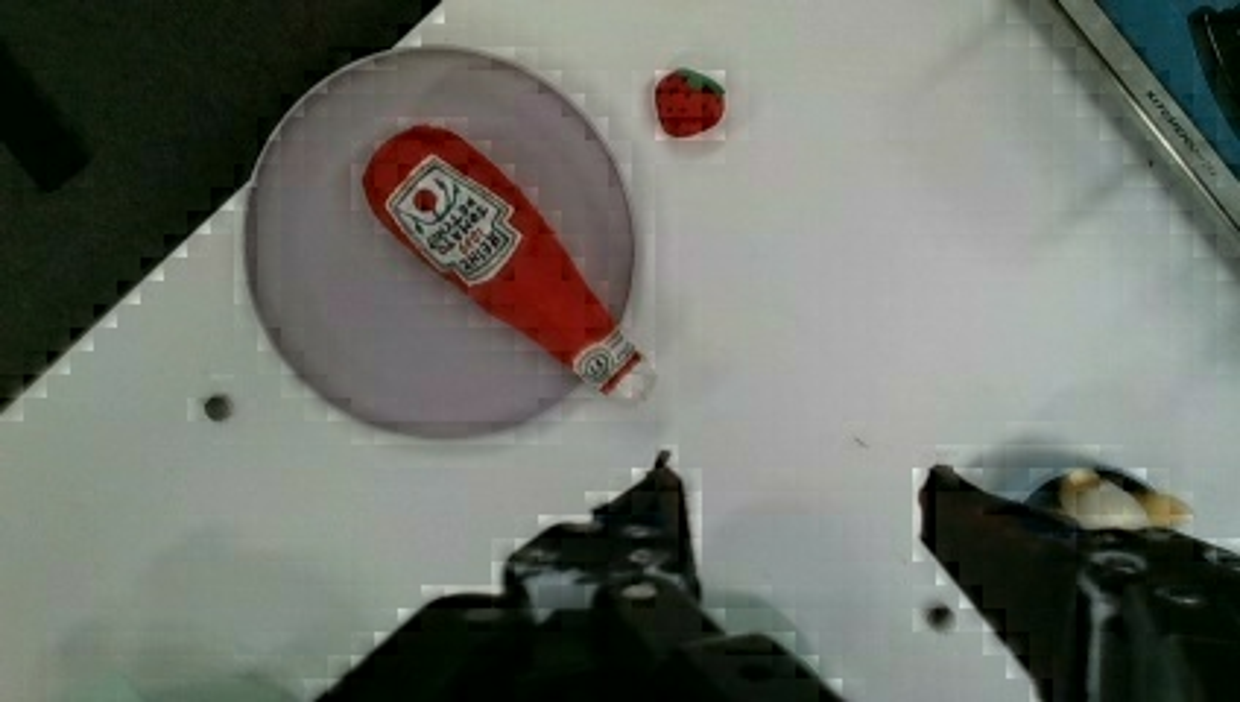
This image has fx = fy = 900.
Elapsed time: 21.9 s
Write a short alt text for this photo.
A robot gripper reaches over a white table holding a ketchup bottle on a round plate, with a small strawberry nearby.
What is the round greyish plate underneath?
The plate is under a red ketchup bottle.
I'm wondering whether the strawberry seen at (x=688, y=100) is less wide than 20 millimeters.
Nope
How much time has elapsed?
The elapsed time is 21.9 seconds.
distance camera the strawberry seen at (x=688, y=100)
Report lengths in millimeters. Digits only.
565
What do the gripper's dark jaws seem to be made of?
They seem to be made of black plastic or metal.
